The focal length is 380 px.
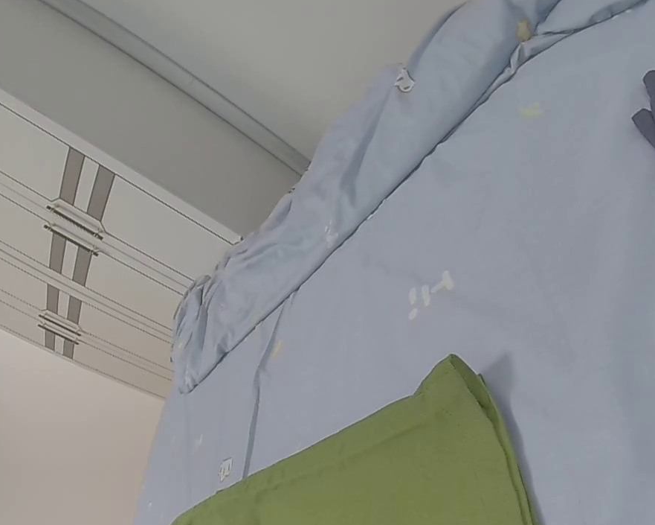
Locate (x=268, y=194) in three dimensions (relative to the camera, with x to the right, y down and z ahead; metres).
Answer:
(-0.229, -0.262, 1.580)

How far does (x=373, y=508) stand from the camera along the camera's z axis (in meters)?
0.222

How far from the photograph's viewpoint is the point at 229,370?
0.743 m

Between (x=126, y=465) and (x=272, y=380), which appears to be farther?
(x=126, y=465)

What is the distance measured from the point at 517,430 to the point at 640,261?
0.119 m

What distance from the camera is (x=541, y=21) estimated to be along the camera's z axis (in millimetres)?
441

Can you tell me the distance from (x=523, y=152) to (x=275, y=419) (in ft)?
1.294

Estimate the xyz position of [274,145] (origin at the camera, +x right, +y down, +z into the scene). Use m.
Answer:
(-0.231, -0.489, 1.709)

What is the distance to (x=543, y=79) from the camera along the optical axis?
1.279ft

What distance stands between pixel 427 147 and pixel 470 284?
0.282 meters

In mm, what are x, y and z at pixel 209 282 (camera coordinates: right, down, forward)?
(-352, 50, 1193)

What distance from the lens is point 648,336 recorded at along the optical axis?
5.52 inches

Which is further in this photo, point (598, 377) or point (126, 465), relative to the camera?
point (126, 465)

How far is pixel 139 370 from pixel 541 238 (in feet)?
7.799

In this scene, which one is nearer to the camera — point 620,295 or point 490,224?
point 620,295

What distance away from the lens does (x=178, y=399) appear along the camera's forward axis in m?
1.127

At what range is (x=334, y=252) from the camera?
1.927 feet

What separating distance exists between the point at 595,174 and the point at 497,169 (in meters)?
0.118

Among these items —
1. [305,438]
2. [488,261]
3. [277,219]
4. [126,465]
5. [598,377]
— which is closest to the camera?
[598,377]

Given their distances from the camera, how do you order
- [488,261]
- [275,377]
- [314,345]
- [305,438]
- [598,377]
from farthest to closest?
[275,377]
[314,345]
[305,438]
[488,261]
[598,377]

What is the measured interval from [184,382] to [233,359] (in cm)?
32.7

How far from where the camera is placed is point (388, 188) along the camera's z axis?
53.2cm

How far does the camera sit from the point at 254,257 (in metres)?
0.780
